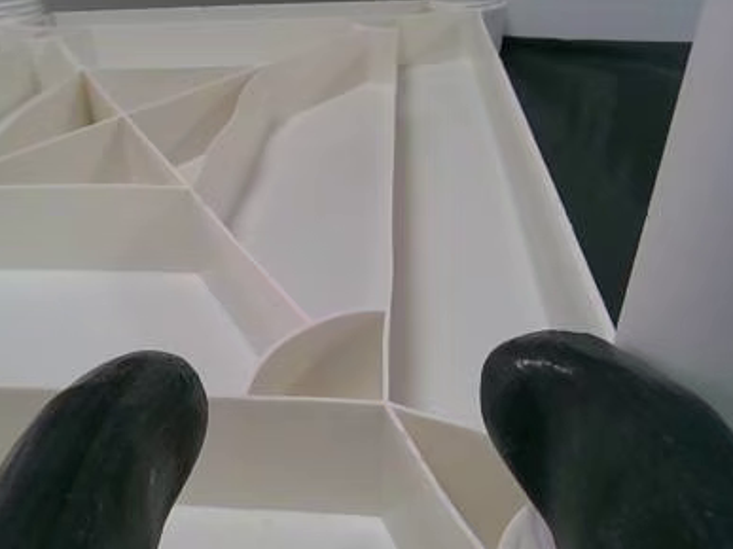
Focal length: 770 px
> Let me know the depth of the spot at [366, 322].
In this image, the depth of the spot at [366, 322] is roughly 169mm.
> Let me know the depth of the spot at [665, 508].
In this image, the depth of the spot at [665, 508] is roughly 67mm.
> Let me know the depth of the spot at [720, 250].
In this image, the depth of the spot at [720, 250] is roughly 79mm.
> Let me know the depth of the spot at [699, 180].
In this image, the depth of the spot at [699, 180] is roughly 80mm.
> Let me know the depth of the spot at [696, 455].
In this image, the depth of the spot at [696, 455] is roughly 69mm.
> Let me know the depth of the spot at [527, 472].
In this image, the depth of the spot at [527, 472] is roughly 91mm.
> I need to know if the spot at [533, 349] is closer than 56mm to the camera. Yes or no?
no
